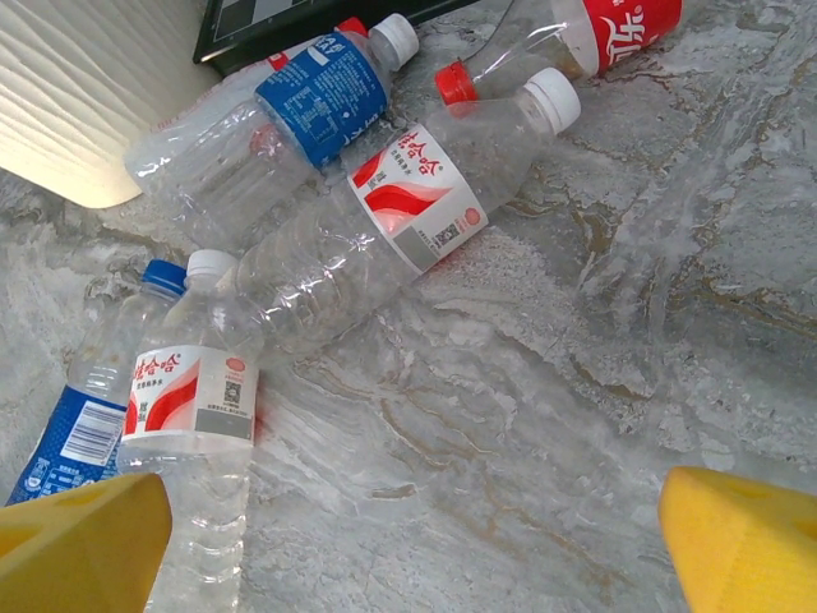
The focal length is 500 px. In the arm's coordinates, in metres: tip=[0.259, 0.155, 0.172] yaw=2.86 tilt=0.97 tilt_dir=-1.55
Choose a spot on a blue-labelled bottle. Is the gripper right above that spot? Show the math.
Blue-labelled bottle: at (74, 454)
Going straight down, the gripper lands at: (557, 525)
Gap right in the image ~ -0.259 m
Gap up in the image ~ 0.045 m
Image right, in the arm's axes = (cos(yaw), sin(yaw)) = (cos(2.86), sin(2.86)) = (-0.961, 0.278)
Image up, in the arm's axes = (-sin(yaw), cos(yaw)) = (-0.278, -0.961)
Move = gap right * image right + gap up * image up = -0.259 * (-0.961, 0.278) + 0.045 * (-0.278, -0.961) = (0.236, -0.115) m
Target = tip + move = (0.259, 0.155) + (0.236, -0.115) = (0.495, 0.040) m
Length of the move = sqrt(0.236**2 + (-0.115)**2) = 0.263 m
Lined up (within 0.02 m)? 0.263 >= 0.02, so no
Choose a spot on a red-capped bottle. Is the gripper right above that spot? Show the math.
Red-capped bottle: at (577, 37)
Going straight down, the gripper lands at: (557, 525)
Gap right in the image ~ 0.054 m
Gap up in the image ~ 0.235 m
Image right, in the arm's axes = (cos(yaw), sin(yaw)) = (cos(2.86), sin(2.86)) = (-0.961, 0.278)
Image up, in the arm's axes = (-sin(yaw), cos(yaw)) = (-0.278, -0.961)
Move = gap right * image right + gap up * image up = 0.054 * (-0.961, 0.278) + 0.235 * (-0.278, -0.961) = (-0.117, -0.211) m
Target = tip + move = (0.259, 0.155) + (-0.117, -0.211) = (0.142, -0.056) m
Length of the move = sqrt((-0.117)**2 + (-0.211)**2) = 0.241 m
Lined up (within 0.02 m)? 0.241 >= 0.02, so no
